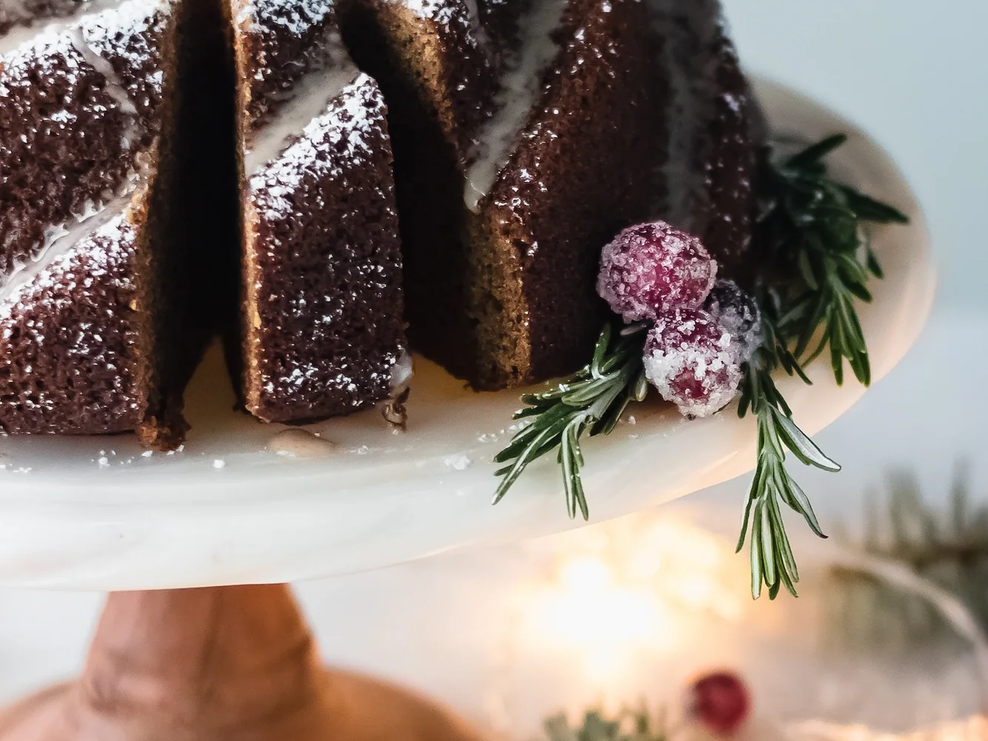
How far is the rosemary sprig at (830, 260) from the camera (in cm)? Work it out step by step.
Edges: (824, 137), (800, 373)
True span ≈ 4.2 cm
Span in the image = √((824 − 800)² + (373 − 137)²) = 237 px
Focal length ≈ 4230 px
Depth = focal length × true span / span in the image = 4230 × 4.2 / 237 = 75.0 cm
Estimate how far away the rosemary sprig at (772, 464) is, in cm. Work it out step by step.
Edges: (756, 357), (756, 598)
True span ≈ 3.9 cm
Span in the image = 598 − 357 = 241 px
Depth = focal length × true span / span in the image = 4230 × 3.9 / 241 = 68.5 cm
